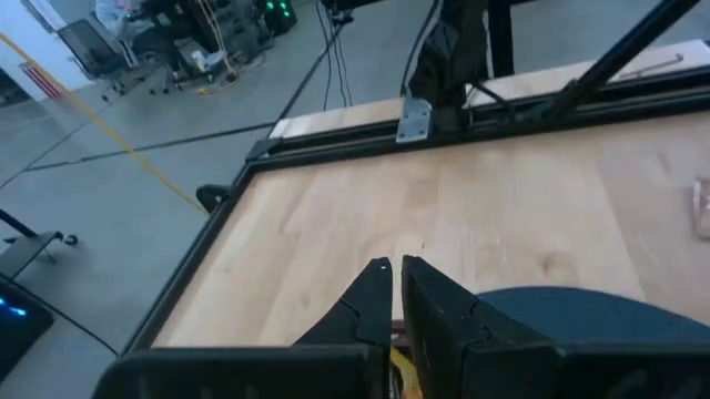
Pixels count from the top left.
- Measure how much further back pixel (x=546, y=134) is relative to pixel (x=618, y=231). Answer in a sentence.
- The extra depth of pixel (x=546, y=134) over pixel (x=618, y=231) is 134 millimeters.
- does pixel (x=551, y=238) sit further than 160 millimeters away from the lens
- yes
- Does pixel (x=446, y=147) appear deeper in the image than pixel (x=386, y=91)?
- no
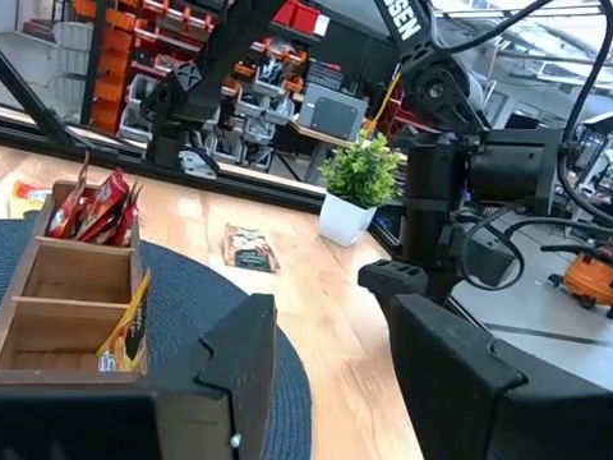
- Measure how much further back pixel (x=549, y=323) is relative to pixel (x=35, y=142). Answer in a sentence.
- The extra depth of pixel (x=549, y=323) over pixel (x=35, y=142) is 2380 millimeters.
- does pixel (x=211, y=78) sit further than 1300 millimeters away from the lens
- no
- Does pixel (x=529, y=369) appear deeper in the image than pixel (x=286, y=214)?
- no
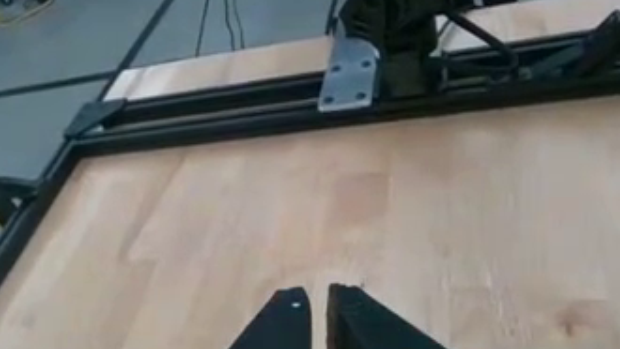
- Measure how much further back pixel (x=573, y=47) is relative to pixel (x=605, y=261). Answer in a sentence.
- The extra depth of pixel (x=573, y=47) over pixel (x=605, y=261) is 129 millimeters.
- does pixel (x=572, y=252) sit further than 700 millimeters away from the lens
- no
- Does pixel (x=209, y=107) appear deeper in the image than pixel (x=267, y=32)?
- no
